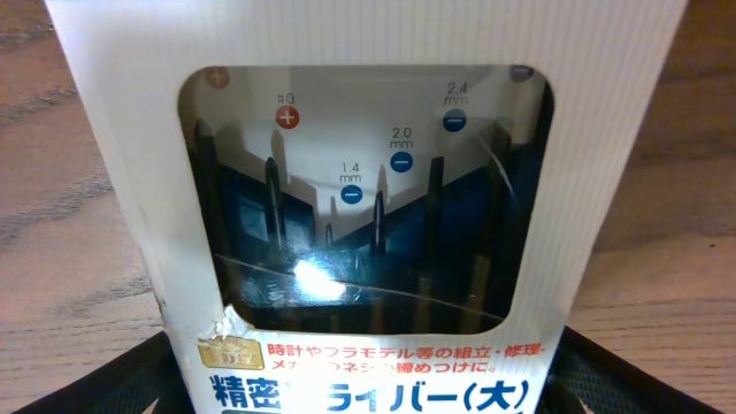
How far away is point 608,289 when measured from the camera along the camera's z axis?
0.301 ft

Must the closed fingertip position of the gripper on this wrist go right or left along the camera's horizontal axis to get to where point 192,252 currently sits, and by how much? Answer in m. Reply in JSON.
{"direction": "left", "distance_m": 0.027}

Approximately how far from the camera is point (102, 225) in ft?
0.268

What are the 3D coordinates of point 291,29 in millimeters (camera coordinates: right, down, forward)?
(-9, -21, 45)

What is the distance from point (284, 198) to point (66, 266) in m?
0.062

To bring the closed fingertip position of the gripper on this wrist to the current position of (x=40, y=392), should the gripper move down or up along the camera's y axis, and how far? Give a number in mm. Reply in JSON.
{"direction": "down", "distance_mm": 20}

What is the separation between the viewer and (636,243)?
8.5cm

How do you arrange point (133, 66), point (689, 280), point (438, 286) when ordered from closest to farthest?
1. point (133, 66)
2. point (438, 286)
3. point (689, 280)

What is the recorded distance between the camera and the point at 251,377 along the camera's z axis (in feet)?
0.239

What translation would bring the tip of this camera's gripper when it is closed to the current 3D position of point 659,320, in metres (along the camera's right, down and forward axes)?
(0.078, -0.005, 0.002)

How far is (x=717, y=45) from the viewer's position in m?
0.065

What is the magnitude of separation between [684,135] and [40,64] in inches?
4.80

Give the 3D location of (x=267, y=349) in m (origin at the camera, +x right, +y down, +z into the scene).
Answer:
(-0.018, 0.027, 0.069)

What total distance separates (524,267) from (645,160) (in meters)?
0.040

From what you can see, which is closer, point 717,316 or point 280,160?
point 280,160

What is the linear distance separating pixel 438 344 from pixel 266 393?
3.7 centimetres

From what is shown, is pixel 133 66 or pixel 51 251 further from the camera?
pixel 51 251

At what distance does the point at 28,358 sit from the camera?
10.1 centimetres

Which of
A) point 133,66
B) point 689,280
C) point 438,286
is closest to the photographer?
point 133,66

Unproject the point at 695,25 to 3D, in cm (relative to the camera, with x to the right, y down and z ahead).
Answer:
(5.7, -3.1, 6.4)

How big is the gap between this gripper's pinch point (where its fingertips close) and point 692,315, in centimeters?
8.6

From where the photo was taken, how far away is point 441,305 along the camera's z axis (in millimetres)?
67

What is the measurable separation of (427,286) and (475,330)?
1.1 centimetres

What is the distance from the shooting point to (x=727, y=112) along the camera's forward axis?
2.80 inches

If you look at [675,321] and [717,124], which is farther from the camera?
[675,321]

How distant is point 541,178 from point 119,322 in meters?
0.104

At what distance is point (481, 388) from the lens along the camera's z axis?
7.2cm
